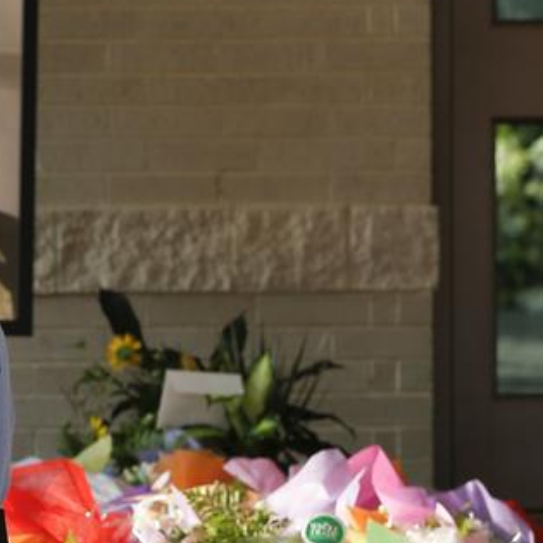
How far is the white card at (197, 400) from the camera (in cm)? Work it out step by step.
Edges: (161, 392), (243, 392)
Real span ≈ 28.0 cm
Span in pixels = 243 - 161 = 82 px
Focal length ≈ 4080 px
Distance from the camera = focal length · real span / span in pixels = 4080 · 28.0 / 82 = 1393.2 cm
